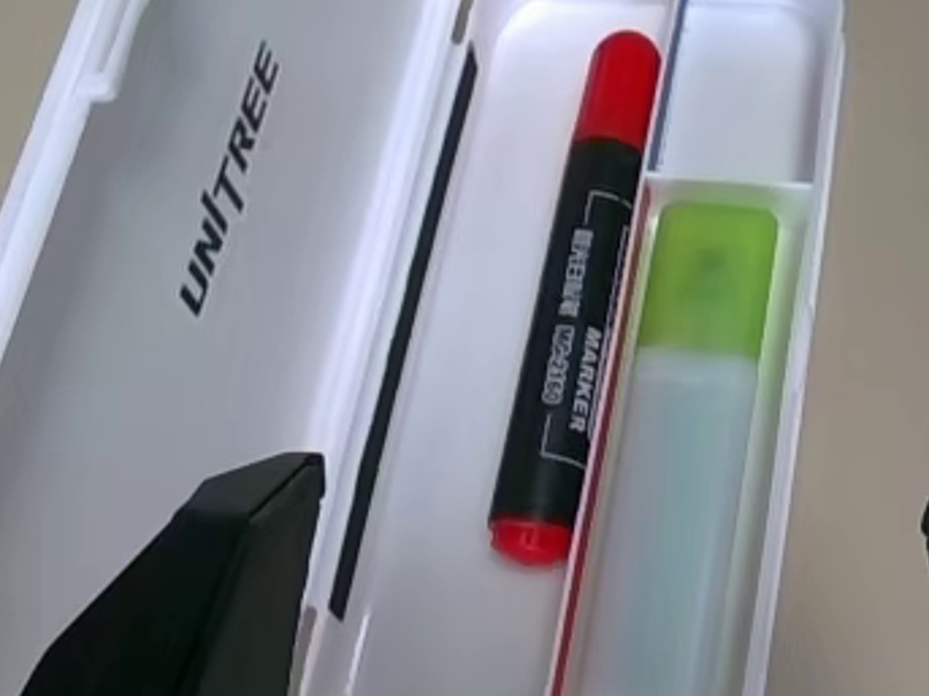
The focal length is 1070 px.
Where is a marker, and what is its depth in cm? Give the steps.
Location: (548, 434)
Edges: (541, 290), (613, 305)
Apparent size = √((613 − 541)² + (305 − 290)²) = 74 px
Physical size ≈ 1.6 cm
Distance from the camera = focal length × physical size / apparent size = 1070 × 1.6 / 74 = 23.1 cm
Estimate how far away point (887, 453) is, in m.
0.219
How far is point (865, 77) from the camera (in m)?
0.248
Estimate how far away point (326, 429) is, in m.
0.221
